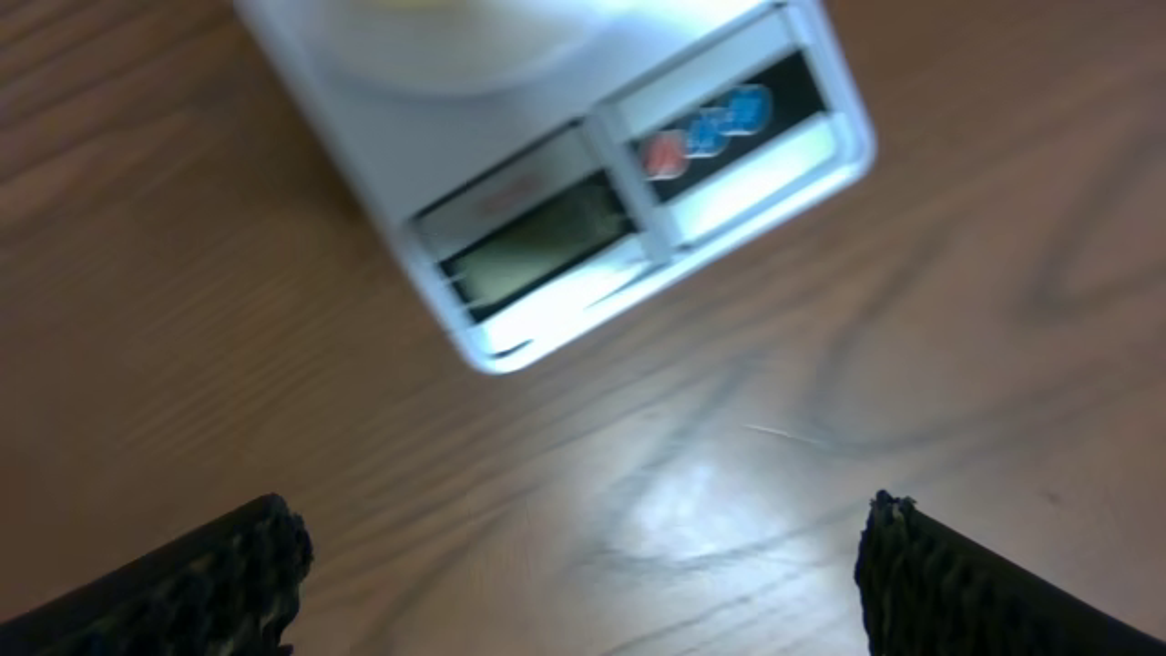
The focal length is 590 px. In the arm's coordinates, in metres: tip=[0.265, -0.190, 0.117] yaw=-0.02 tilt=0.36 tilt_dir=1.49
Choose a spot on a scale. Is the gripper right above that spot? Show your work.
Scale: pixel (565, 183)
Where the gripper would land: (578, 387)
Offset right in the image ≈ -0.004 m
Offset up in the image ≈ 0.072 m
Image right, in the arm's axes = (cos(yaw), sin(yaw)) = (cos(-0.02), sin(-0.02)) = (1.000, -0.020)
Image up, in the arm's axes = (-sin(yaw), cos(yaw)) = (0.020, 1.000)
Move = offset right × image right + offset up × image up = -0.004 × (1.000, -0.020) + 0.072 × (0.020, 1.000) = (-0.003, 0.072) m
Goal = tip + move = (0.265, -0.190) + (-0.003, 0.072) = (0.262, -0.118) m
Distance to move = √((-0.003)² + 0.072²) = 0.072 m
Lined up (within 0.02 m)? 0.072 ≥ 0.02, so no
